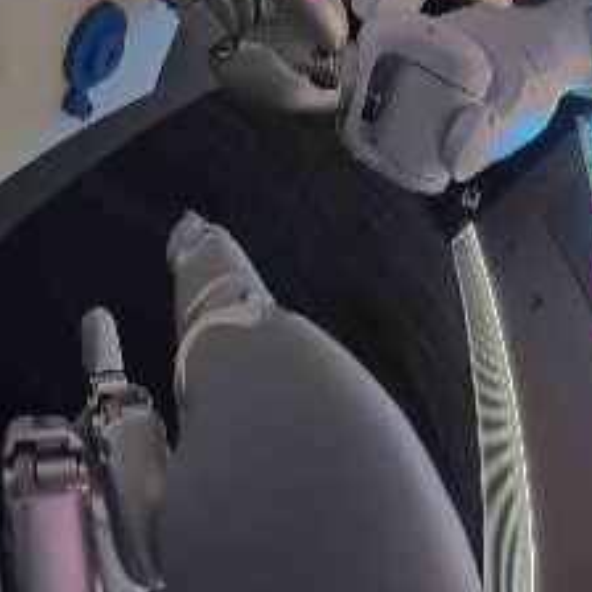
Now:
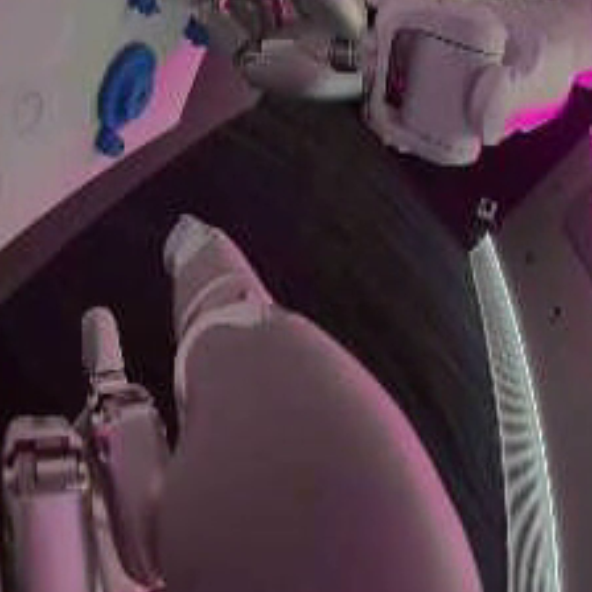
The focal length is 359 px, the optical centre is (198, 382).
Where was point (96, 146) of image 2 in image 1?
[63, 108]
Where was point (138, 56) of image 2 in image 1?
[108, 15]
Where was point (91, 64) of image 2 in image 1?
[56, 22]
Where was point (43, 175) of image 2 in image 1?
[6, 137]
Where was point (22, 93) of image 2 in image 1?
out of view
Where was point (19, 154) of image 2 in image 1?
out of view
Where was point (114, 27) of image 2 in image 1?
out of view
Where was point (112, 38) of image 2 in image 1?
out of view
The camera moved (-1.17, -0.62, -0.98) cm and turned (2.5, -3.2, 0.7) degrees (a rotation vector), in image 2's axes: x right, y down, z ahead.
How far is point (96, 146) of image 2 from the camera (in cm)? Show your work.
Match in image 1: (63, 108)
Lens distortion: too large to triangulate
Depth: about 27.4 cm
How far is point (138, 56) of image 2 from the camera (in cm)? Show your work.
Match in image 1: (108, 15)
Lens distortion: too large to triangulate
Depth: about 22.7 cm
